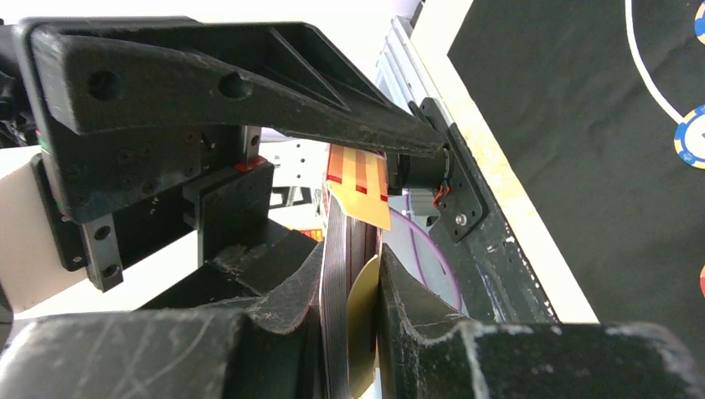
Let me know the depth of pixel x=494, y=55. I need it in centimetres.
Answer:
Around 38.9 centimetres.
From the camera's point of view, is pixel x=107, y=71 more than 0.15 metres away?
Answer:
No.
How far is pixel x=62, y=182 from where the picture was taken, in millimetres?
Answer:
It's about 106 millimetres away.
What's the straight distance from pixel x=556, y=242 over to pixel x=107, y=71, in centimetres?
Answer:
Roughly 33.8 centimetres in a straight line.
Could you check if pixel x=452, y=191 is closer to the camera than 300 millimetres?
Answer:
No.
